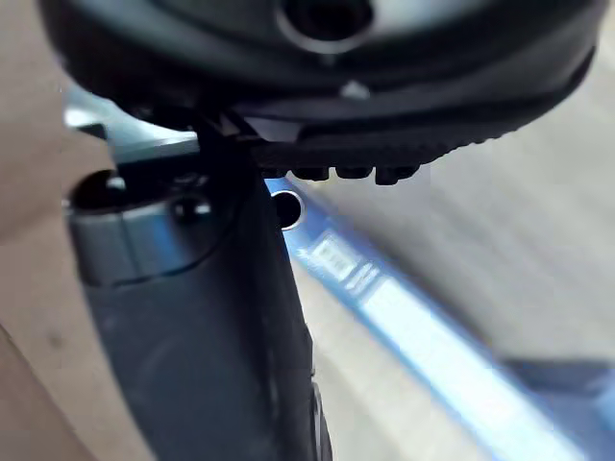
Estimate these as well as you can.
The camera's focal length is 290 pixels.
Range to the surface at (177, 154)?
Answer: The depth is 2.1 inches.
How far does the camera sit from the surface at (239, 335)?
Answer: It's 2.1 inches away.
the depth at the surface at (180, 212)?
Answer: That's 1.8 inches.
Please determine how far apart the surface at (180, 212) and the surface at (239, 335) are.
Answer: Approximately 1.0 inches.
